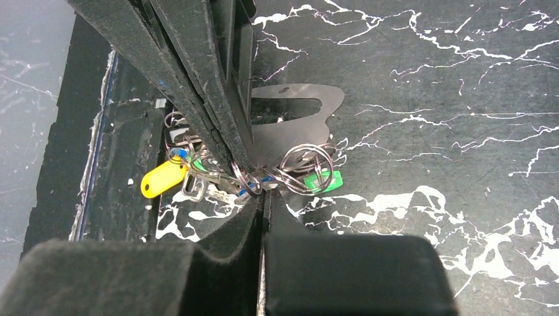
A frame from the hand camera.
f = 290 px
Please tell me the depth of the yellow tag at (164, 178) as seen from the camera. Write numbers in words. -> twenty-three centimetres
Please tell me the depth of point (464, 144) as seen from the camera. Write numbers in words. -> twenty centimetres
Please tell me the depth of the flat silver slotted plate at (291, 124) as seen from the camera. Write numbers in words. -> twenty-two centimetres
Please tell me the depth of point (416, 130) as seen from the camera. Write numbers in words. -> twenty-one centimetres
